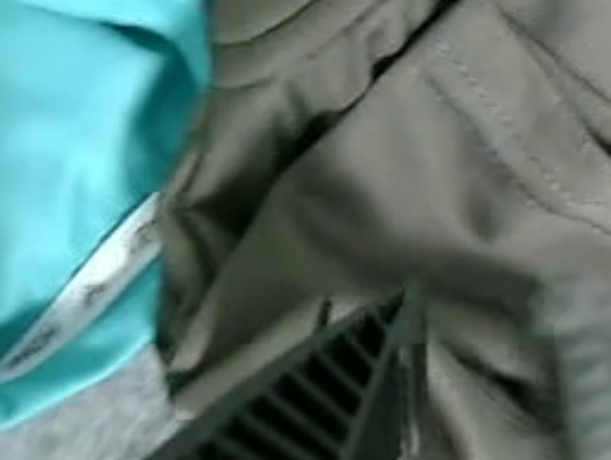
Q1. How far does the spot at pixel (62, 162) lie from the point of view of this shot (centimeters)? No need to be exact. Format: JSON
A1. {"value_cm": 22}

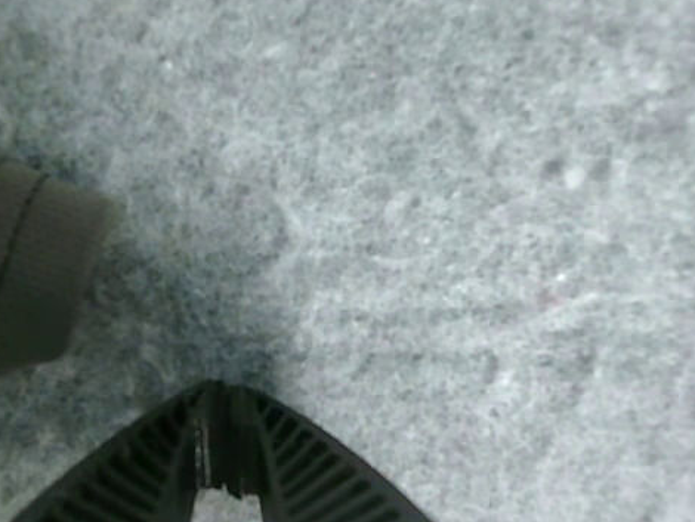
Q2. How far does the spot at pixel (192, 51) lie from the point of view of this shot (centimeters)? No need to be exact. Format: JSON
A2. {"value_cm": 12}

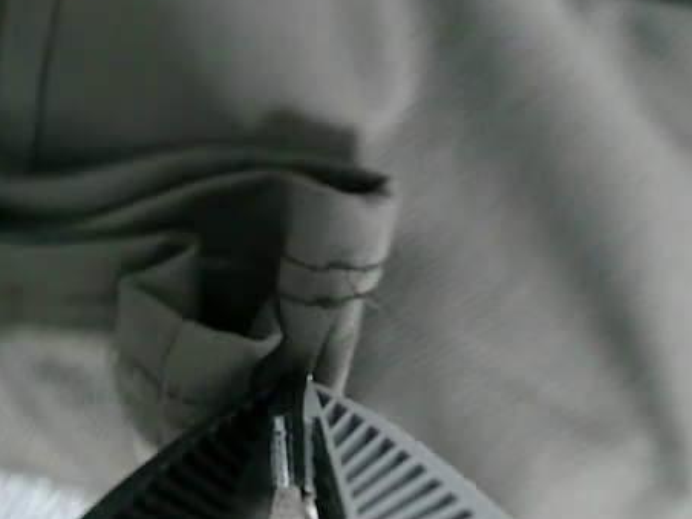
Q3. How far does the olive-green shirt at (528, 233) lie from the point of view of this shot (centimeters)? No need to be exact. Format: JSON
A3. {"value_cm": 14}

